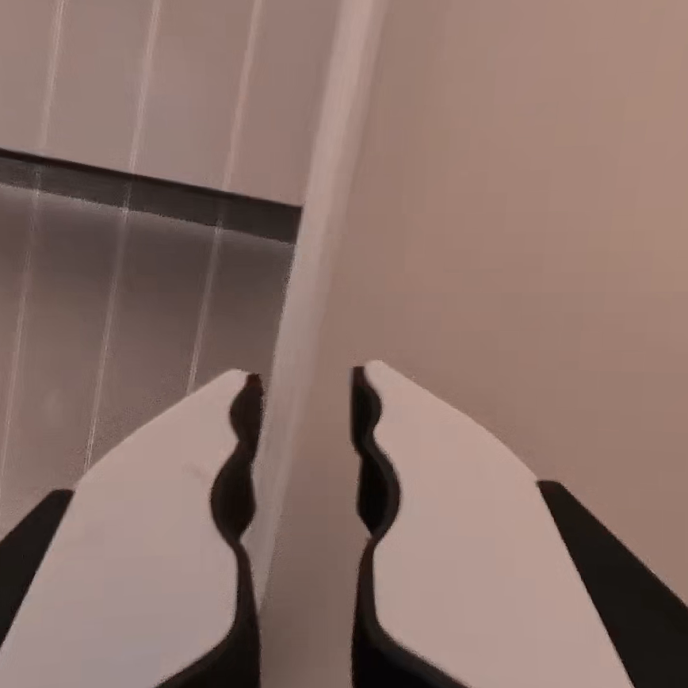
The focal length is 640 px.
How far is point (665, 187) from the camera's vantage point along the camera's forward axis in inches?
8.17

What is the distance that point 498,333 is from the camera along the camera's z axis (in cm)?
21.4

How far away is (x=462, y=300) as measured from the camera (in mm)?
216

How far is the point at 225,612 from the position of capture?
0.235 feet

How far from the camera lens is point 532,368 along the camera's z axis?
21.3 cm

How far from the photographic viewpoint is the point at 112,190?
22.3cm

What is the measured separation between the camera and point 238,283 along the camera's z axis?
223 mm

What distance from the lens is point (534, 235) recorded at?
21.2 centimetres
